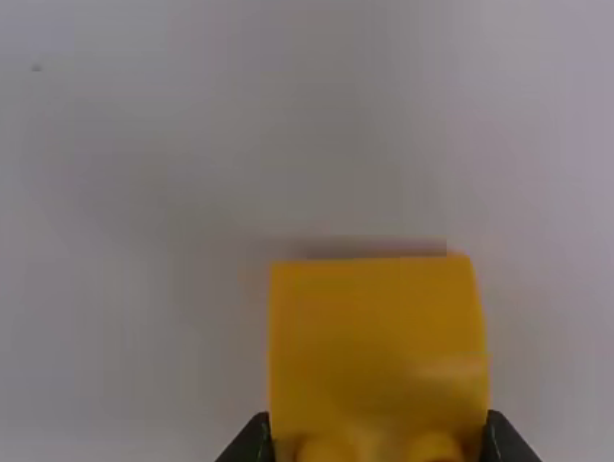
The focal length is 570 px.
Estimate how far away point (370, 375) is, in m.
0.081
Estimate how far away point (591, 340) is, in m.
0.106
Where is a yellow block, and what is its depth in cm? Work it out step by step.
Position in the image: (377, 344)
Endpoints: (271, 419), (486, 410)
Apparent size = √((486 - 271)² + (419 - 410)²) = 215 px
Actual size ≈ 3.1 cm
Distance = focal length × actual size / apparent size = 570 × 3.1 / 215 = 8.2 cm
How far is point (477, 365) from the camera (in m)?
0.083
